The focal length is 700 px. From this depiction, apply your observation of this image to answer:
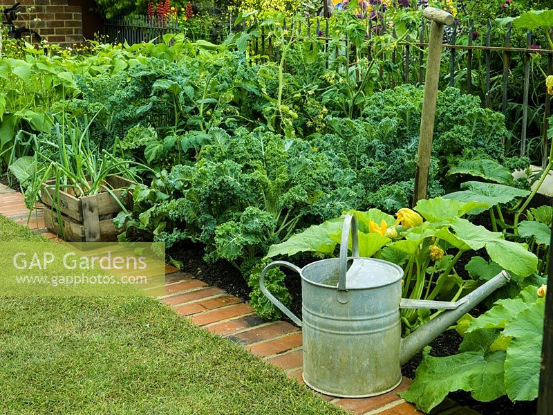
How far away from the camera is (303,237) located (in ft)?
9.79

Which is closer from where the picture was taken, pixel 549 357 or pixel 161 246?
pixel 549 357

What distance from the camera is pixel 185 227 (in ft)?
14.5

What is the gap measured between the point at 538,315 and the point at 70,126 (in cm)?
376

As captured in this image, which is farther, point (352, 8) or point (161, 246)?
point (352, 8)

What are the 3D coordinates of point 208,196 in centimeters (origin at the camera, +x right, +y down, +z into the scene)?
(-37, -6, 381)

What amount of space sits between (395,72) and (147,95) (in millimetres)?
1931

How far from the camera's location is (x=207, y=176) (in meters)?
3.78

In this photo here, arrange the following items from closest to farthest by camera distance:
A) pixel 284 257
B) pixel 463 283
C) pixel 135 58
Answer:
pixel 463 283 → pixel 284 257 → pixel 135 58

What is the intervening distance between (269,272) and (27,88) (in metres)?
4.15

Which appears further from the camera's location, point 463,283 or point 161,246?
point 161,246

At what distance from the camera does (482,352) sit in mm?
2623

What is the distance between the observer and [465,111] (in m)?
4.26

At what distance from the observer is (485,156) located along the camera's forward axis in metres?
4.20

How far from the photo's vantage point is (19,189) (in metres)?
6.20

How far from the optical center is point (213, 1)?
12664 millimetres

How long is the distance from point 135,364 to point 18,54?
6828 mm

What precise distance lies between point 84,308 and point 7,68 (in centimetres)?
386

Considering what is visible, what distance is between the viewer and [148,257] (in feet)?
14.2

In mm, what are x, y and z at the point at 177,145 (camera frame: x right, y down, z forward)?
(-707, -441, 4961)

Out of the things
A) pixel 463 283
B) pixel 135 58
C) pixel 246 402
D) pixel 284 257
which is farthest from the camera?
pixel 135 58

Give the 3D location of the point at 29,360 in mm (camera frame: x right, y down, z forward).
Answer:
(-1054, 653, 2967)

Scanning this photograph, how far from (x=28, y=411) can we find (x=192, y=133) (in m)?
2.50
